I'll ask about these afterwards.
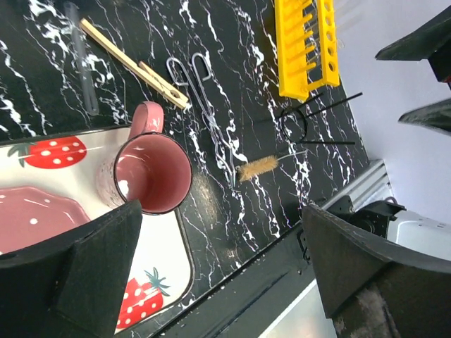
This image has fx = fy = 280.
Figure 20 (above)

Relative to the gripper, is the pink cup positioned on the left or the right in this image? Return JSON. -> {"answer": "left"}
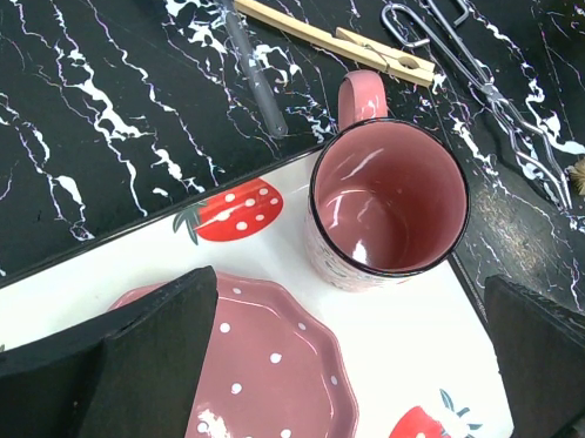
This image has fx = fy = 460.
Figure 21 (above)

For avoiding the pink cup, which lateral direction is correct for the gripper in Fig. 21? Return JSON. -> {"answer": "left"}
